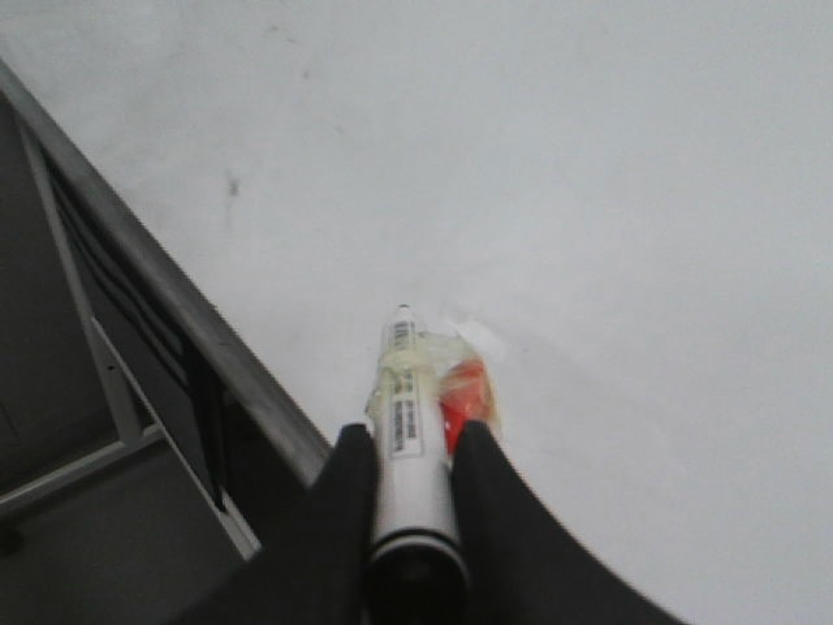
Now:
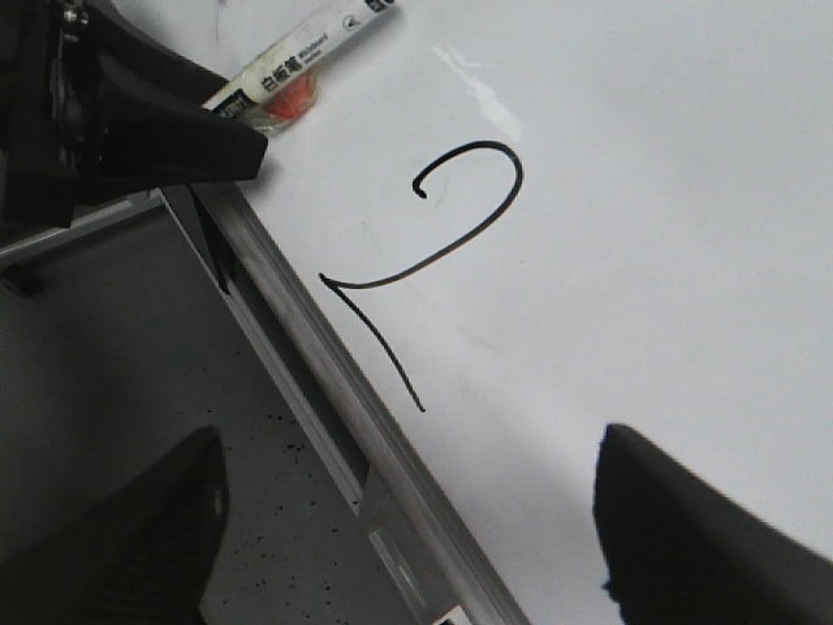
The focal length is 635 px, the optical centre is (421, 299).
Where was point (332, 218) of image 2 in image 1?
[337, 352]
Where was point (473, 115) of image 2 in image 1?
[459, 239]
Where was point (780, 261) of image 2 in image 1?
[759, 304]
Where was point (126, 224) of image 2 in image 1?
[117, 467]
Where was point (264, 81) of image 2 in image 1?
moved
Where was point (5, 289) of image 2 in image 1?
out of view
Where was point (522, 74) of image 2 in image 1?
[497, 199]
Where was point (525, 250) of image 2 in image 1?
[523, 343]
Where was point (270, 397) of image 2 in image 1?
out of view
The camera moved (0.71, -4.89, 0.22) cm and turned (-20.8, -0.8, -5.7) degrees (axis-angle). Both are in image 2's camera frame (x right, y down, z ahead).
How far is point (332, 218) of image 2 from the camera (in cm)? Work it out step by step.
In image 1: (337, 352)
Lens distortion: small
Corrected for the turn = (337, 352) rotated by (20.8, 0.8, 5.7) degrees = (350, 108)
Disparity in y = 108 - 218 = -110 px
Pixels from centre = 108 - 299 = -191 px
Depth = (focal length * move down - pixels from centre * move ahead) / disparity = (635 * (-4.89) - (-191) * 0.22) / (-110) = (-3105.15 - (-42.02)) / (-110) = -3063.13 / (-110) = 27.8 cm
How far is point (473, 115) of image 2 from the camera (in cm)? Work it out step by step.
In image 1: (459, 239)
Lens distortion: small
Corrected for the turn = (459, 239) rotated by (20.8, 0.8, 5.7) degrees = (491, -8)
Disparity in y = -8 - 115 = -123 px
Pixels from centre = -8 - 299 = -307 px
Depth = (focal length * move down - pixels from centre * move ahead) / disparity = (635 * (-4.89) - (-307) * 0.22) / (-123) = (-3105.15 - (-67.54)) / (-123) = -3037.61 / (-123) = 24.7 cm
